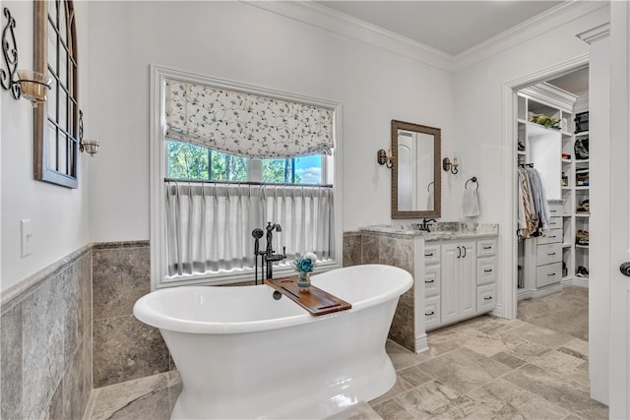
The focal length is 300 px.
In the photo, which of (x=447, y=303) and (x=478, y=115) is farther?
(x=478, y=115)

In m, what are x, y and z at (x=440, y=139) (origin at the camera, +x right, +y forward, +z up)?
(1.51, 3.66, 0.85)

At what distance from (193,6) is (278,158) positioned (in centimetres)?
131

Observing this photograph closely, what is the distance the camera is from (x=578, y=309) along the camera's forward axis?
11.5 ft

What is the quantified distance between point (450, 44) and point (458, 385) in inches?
135

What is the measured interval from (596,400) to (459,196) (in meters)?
2.29

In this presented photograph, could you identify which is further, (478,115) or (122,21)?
(478,115)

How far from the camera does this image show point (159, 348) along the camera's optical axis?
2.18 metres

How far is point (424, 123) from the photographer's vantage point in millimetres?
3553

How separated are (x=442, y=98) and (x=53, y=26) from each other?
12.0 ft

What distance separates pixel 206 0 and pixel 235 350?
2.52 meters

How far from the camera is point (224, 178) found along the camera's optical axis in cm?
253

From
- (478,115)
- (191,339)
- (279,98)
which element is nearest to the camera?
(191,339)

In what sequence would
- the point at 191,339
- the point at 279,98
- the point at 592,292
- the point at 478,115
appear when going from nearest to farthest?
1. the point at 191,339
2. the point at 592,292
3. the point at 279,98
4. the point at 478,115

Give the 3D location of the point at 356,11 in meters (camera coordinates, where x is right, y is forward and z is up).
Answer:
(0.40, 2.88, 1.88)

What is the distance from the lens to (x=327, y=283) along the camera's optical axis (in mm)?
2486

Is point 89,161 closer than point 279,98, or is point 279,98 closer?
point 89,161

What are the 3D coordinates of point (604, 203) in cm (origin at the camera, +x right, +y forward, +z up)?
(178, 187, 4)

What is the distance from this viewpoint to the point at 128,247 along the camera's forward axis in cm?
210

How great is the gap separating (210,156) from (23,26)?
152 cm

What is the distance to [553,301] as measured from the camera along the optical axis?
3809mm

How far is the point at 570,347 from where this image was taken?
2.59 m

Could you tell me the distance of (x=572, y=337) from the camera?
9.14 ft
